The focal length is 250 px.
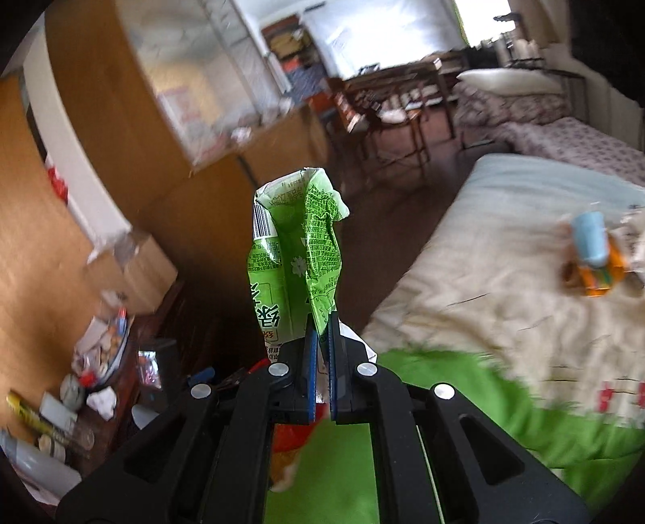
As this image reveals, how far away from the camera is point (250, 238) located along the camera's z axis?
699 millimetres

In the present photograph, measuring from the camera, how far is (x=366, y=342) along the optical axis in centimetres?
24.3

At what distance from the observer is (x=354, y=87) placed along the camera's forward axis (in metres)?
1.13

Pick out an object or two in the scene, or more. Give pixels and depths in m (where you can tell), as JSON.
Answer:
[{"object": "bed", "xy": [504, 290], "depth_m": 0.208}, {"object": "crumpled green wrapper", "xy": [294, 250], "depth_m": 0.114}, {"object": "cluttered side table", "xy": [93, 371]}]

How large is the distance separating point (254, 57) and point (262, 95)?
0.36 metres

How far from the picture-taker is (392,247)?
44.33 inches

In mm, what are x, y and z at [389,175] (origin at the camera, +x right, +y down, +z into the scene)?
(478, -602, 1699)

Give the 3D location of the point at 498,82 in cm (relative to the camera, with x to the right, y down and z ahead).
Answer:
(100.7, -101.0, 88.2)

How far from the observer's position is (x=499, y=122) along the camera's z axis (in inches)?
37.51

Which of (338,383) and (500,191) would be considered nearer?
(338,383)

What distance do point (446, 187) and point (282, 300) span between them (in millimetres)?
1480

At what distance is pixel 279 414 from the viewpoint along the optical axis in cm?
6.4

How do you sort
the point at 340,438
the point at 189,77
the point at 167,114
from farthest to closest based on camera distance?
the point at 189,77
the point at 167,114
the point at 340,438

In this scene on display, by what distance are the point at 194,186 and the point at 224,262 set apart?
0.27 m

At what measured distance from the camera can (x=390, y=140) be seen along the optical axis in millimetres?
2307

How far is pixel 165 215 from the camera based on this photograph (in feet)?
2.17

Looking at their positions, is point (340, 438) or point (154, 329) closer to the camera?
point (340, 438)

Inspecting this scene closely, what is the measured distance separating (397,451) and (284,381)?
0.04 meters
